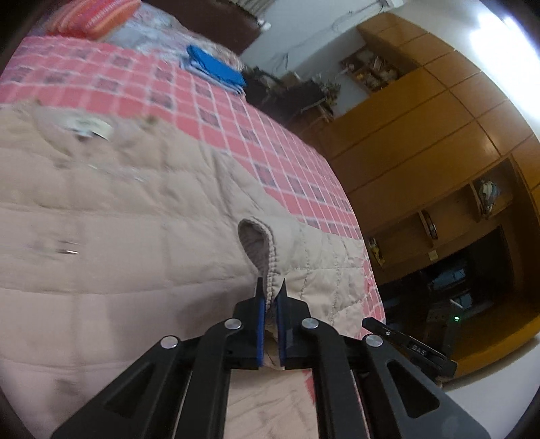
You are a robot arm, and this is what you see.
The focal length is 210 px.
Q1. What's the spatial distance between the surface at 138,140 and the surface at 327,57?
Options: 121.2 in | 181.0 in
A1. 121.2 in

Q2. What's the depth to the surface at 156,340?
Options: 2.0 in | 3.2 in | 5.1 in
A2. 5.1 in

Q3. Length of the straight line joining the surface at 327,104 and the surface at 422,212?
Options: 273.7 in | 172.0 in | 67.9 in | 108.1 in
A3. 67.9 in

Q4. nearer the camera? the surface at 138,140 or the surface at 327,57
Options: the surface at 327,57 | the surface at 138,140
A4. the surface at 138,140

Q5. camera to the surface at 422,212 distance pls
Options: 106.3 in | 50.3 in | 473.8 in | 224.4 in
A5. 50.3 in

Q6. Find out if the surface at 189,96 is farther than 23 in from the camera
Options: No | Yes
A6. No

